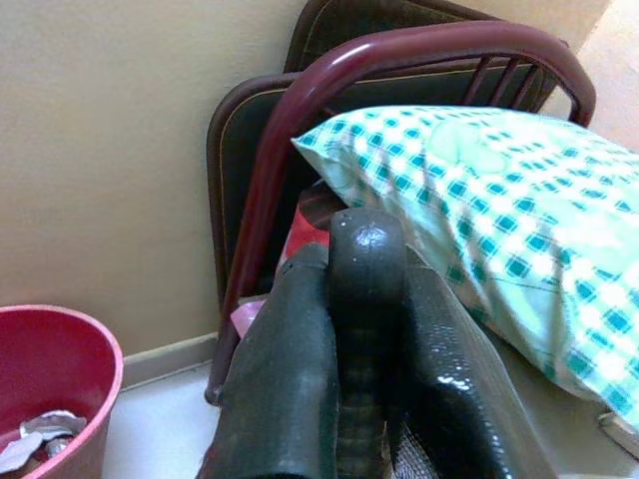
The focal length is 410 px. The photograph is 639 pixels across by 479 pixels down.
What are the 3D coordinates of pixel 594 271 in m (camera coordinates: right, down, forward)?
(0.209, 0.027, 0.308)

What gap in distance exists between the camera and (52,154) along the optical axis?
0.48m

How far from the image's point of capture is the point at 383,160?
0.41 meters

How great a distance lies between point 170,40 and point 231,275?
332 mm

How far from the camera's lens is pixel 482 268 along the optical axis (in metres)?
0.34

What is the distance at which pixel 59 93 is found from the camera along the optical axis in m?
0.45

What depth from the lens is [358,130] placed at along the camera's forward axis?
44.3 cm

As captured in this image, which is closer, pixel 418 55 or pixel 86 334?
pixel 418 55

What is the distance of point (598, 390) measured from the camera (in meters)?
0.26

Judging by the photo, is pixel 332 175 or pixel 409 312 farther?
pixel 332 175

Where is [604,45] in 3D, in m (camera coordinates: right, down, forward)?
(0.631, -0.427, 0.898)

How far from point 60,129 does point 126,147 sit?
0.242ft

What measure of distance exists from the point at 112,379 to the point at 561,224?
23.16 inches

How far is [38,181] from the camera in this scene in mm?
489

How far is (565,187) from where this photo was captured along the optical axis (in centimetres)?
38.9

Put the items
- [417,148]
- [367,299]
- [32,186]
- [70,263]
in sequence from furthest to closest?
[70,263]
[32,186]
[417,148]
[367,299]

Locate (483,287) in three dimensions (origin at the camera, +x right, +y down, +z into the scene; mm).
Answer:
(135, 43, 336)

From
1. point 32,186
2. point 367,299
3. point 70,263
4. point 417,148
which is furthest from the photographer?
point 70,263

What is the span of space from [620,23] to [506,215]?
83.8 cm

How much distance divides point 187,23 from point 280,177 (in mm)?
209

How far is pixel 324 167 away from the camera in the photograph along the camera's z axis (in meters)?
0.46

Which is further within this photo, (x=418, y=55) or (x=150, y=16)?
(x=418, y=55)
